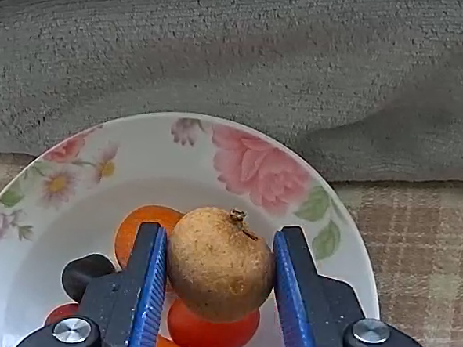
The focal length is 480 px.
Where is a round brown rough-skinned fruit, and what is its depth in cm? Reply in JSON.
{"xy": [218, 264], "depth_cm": 11.1}
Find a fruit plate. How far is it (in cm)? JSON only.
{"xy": [61, 211], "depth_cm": 21.2}
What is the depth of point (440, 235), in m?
0.179
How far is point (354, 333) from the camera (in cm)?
7.9
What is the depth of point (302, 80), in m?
0.183
